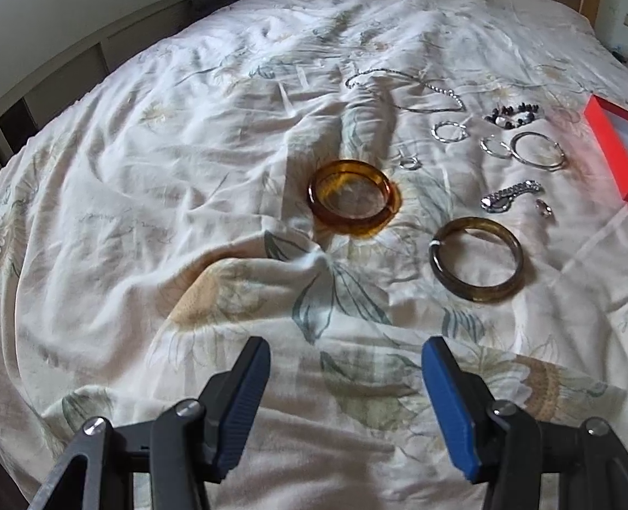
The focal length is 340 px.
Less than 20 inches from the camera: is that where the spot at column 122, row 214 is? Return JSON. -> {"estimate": true}
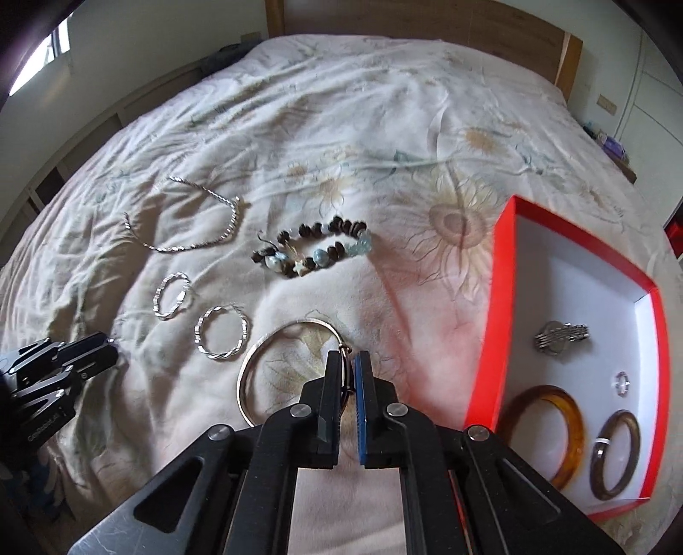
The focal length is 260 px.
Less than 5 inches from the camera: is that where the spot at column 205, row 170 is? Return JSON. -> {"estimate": false}
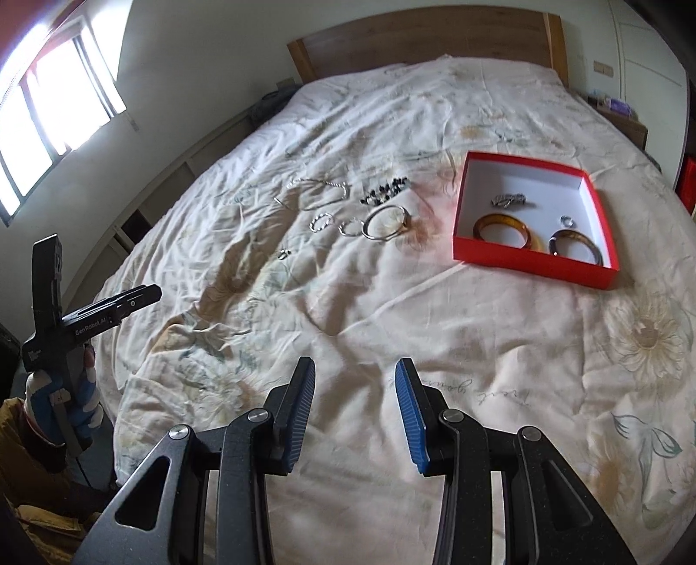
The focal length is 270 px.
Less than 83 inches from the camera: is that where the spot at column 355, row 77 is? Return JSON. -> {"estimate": true}
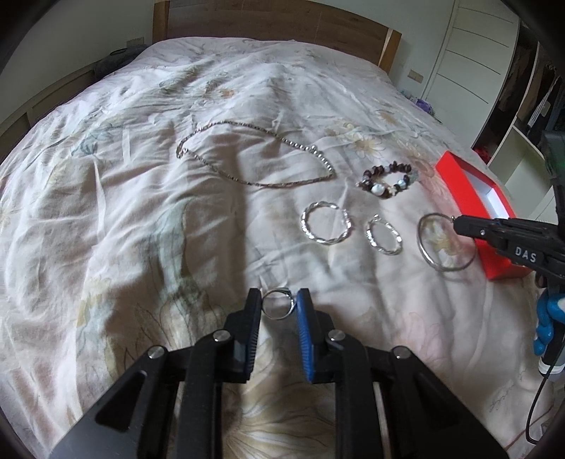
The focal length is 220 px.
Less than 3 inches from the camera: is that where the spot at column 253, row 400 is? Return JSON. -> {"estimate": false}
